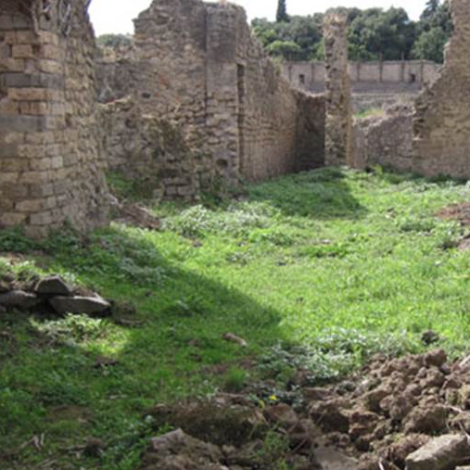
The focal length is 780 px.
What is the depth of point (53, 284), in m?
6.47
